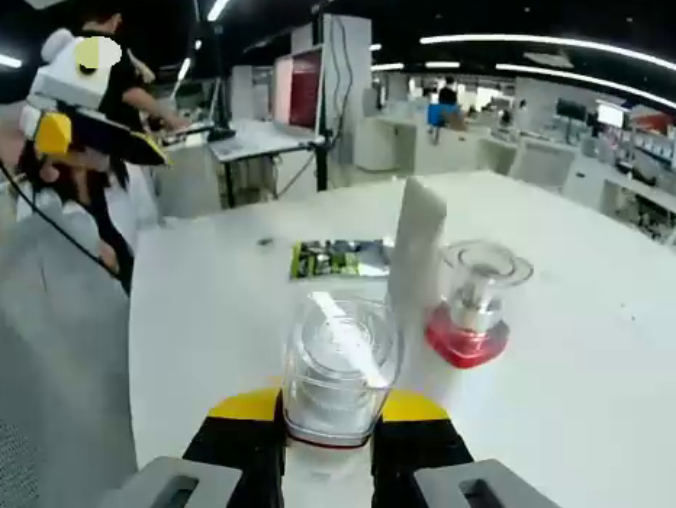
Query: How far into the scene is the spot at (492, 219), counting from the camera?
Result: Around 0.624 metres.
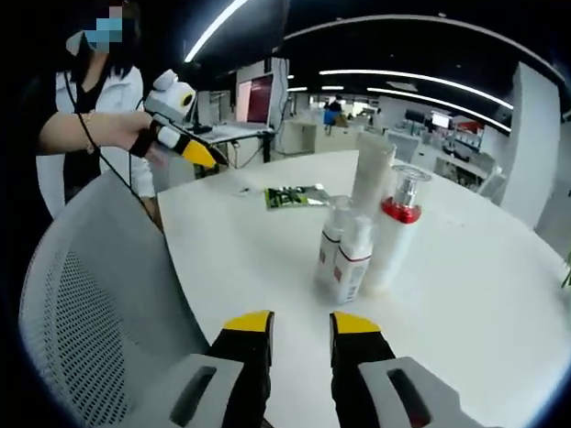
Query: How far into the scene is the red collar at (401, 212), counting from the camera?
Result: Around 0.163 metres.
